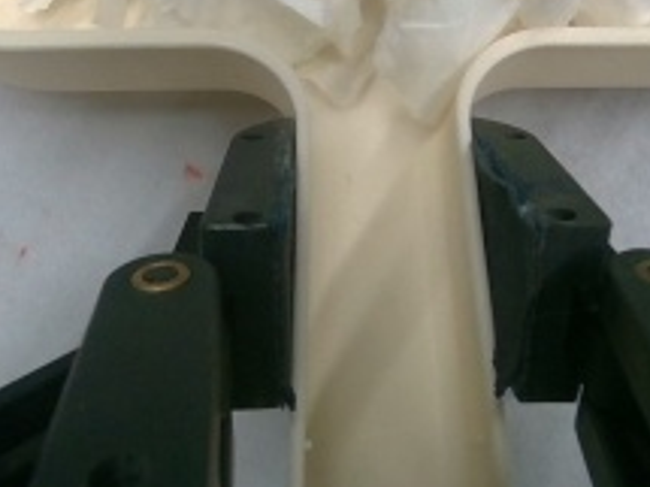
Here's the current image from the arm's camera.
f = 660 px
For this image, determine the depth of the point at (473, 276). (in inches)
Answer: 3 inches.
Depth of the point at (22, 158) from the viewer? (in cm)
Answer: 13 centimeters.
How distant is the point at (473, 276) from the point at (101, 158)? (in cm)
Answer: 8 centimeters.
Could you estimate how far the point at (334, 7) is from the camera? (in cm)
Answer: 9 centimeters.
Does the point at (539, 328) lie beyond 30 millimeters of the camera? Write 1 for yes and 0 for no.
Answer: 1
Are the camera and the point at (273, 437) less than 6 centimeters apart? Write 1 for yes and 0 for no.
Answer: 0
